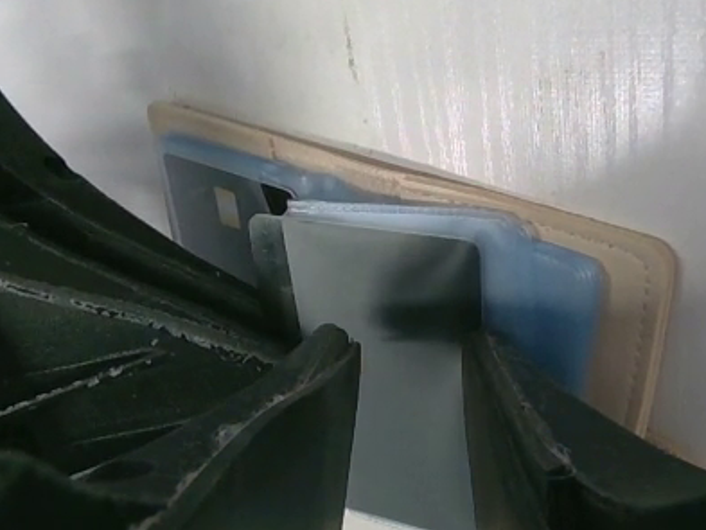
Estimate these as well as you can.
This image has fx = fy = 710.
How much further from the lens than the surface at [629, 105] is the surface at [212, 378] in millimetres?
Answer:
About 60mm
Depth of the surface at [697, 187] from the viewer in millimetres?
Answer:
About 107mm
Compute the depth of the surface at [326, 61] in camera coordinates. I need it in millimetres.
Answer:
About 158mm
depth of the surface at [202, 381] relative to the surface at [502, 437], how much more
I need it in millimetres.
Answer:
About 74mm
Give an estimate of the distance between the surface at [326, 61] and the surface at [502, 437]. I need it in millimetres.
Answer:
About 96mm
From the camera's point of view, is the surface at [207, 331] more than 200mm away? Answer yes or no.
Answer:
No
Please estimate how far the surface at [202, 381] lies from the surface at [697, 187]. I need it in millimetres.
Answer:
About 117mm
